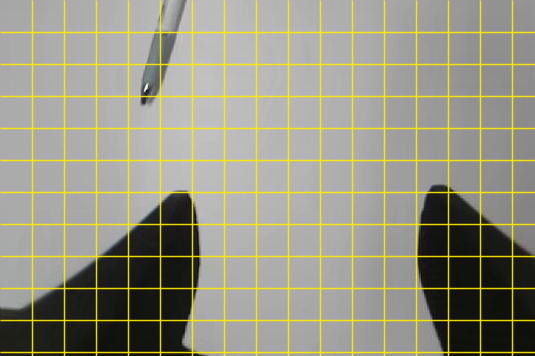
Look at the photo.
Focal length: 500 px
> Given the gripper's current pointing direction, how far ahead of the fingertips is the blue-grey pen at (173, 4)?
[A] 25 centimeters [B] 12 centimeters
A
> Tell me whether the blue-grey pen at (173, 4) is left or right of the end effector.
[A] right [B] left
B
